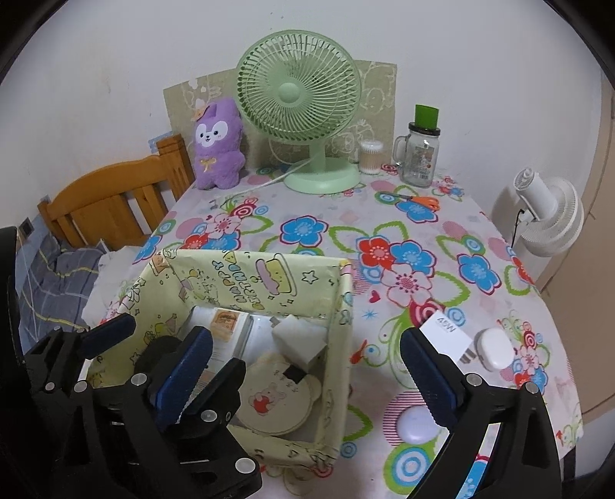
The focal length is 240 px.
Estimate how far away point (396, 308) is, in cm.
26.1
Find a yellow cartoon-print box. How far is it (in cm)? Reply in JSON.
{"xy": [246, 276], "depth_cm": 21.3}
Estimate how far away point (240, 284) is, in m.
0.220
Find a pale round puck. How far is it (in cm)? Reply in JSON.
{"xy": [417, 424], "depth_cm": 16.0}
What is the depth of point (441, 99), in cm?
42.7
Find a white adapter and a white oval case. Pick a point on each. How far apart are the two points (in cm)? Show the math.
White adapter: at (302, 338), depth ≈ 19.6 cm
White oval case: at (494, 349), depth ≈ 18.5 cm
Gap across the image ≈ 21.3 cm
Depth gap = 19.6 - 18.5 = 1.1 cm
Total distance = √(gap across the image² + depth gap²) = √(21.3² + 1.1²) = 21.3 cm
